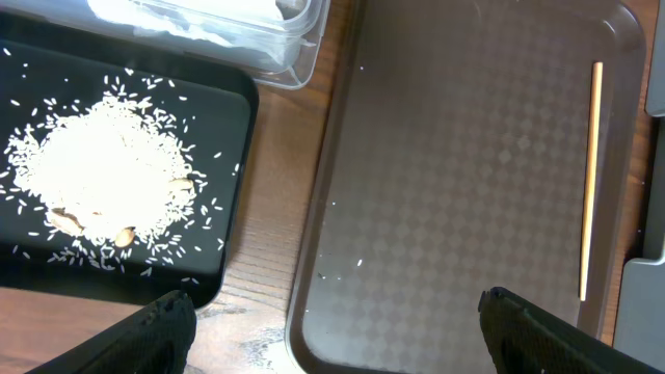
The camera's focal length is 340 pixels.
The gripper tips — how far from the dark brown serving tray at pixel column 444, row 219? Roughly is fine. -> Approximately 25 cm
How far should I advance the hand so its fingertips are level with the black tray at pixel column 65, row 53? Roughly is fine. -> Approximately 22 cm
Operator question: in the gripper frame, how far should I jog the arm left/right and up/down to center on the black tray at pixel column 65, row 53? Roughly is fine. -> Left: 22 cm, then up: 5 cm
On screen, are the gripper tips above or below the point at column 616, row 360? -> Above
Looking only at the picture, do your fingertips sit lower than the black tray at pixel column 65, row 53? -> Yes
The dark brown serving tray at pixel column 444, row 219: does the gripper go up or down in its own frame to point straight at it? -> Down
